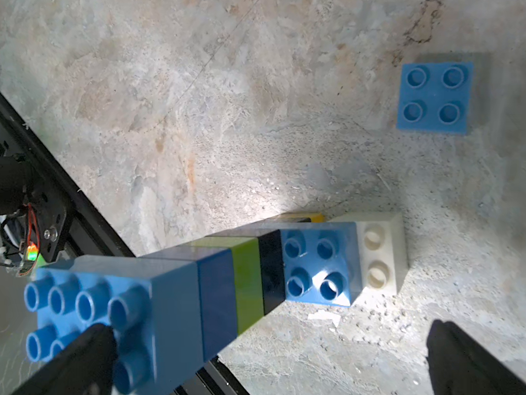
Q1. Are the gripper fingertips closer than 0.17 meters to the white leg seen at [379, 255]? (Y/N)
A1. Y

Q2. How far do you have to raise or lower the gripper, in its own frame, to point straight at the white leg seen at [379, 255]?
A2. 0.025 meters down

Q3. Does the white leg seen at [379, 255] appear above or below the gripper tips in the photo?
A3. above

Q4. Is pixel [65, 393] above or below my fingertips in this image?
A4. below

